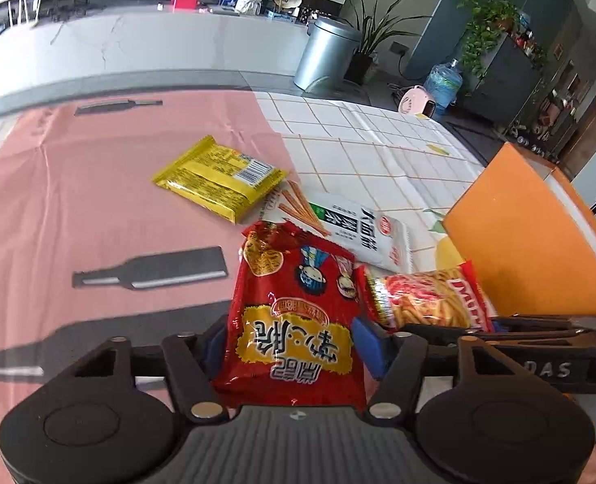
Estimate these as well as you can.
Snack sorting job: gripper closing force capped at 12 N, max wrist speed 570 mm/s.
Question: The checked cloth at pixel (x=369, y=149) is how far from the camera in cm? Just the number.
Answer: 34.5

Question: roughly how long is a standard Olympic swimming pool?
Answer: An Olympic swimming pool is 50 metres long.

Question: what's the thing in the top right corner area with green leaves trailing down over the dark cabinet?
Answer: a trailing leafy plant

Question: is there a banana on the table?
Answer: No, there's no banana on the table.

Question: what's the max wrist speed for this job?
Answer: The max wrist speed is 570 mm/s.

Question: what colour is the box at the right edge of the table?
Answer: The box is orange.

